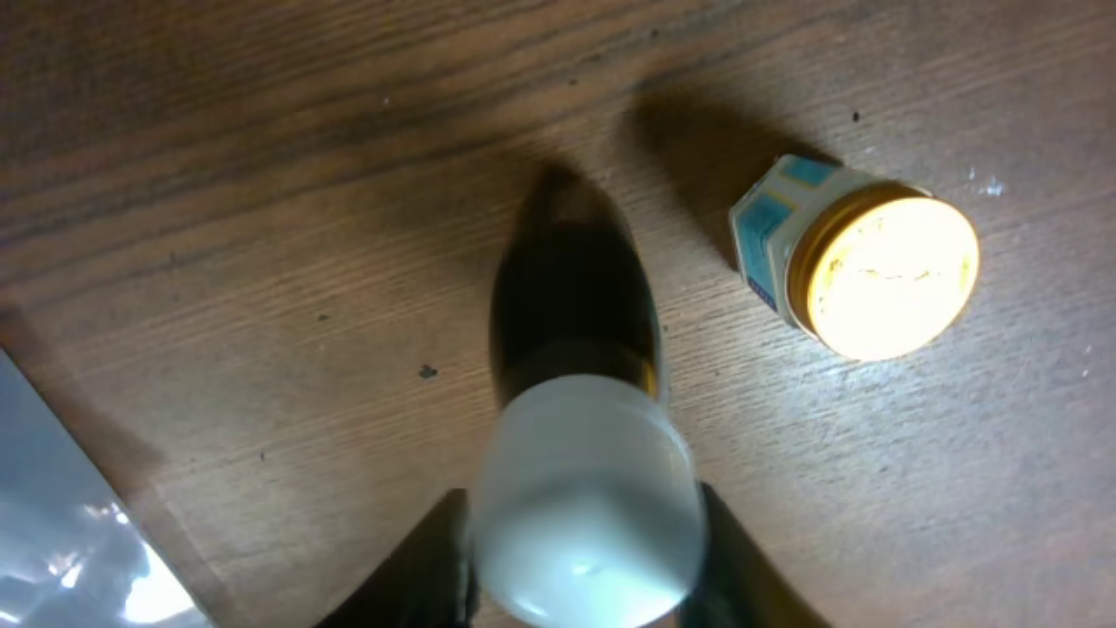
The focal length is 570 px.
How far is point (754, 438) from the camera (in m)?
0.202
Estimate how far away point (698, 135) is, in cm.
15.8
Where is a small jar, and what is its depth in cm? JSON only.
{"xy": [858, 252], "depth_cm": 12.1}
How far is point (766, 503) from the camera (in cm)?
21.5
